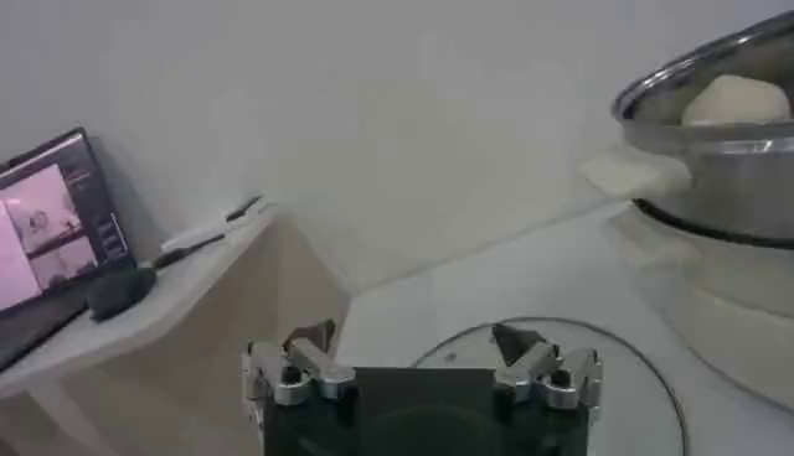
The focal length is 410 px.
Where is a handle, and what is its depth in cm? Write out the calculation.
Position in the image: (629, 172)
Opposite edges: (581, 172), (689, 172)
Size in the image = 689 − 581 = 108 px
Real size ≈ 7.5 cm
Distance = focal length × real size ÷ size in the image = 410 × 7.5 ÷ 108 = 28.5 cm
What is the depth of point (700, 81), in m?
0.381
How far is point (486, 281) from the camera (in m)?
0.601
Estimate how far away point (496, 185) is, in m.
0.661
